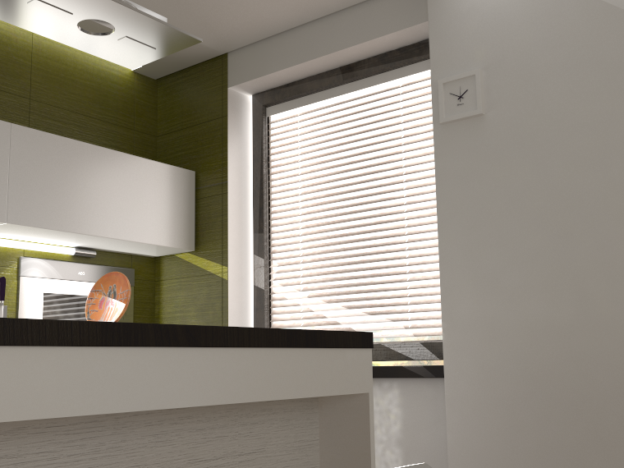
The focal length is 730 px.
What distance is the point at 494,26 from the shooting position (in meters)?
2.83

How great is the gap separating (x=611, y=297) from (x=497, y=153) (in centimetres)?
68

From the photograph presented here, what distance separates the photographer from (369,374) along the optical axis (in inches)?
92.4

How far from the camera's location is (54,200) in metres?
3.20

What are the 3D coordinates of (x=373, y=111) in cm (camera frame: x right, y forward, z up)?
(111, 1310, 219)

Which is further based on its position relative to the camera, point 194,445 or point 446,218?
point 446,218

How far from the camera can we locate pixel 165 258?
3995 millimetres

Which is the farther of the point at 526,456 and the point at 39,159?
the point at 39,159

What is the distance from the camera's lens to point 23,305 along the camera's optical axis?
3.37 meters

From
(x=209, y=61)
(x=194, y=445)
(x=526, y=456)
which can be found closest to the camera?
(x=194, y=445)

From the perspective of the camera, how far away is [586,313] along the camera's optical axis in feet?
8.13

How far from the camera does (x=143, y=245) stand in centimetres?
364

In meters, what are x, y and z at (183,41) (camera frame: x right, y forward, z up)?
(-0.38, 2.17, 0.57)

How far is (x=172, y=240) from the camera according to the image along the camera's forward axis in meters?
3.72

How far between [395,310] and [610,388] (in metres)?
1.09

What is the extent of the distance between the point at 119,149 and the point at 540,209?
231cm

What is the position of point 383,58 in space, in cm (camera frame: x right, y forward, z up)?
(34, 346, 83)

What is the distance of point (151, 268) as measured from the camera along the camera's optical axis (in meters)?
4.02

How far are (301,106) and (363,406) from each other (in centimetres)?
188

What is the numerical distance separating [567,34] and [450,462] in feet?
5.34

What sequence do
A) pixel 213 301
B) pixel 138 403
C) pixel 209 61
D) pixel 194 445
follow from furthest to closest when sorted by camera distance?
1. pixel 209 61
2. pixel 213 301
3. pixel 194 445
4. pixel 138 403

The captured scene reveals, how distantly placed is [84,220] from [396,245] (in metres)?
9.77

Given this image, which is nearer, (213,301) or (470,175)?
(470,175)
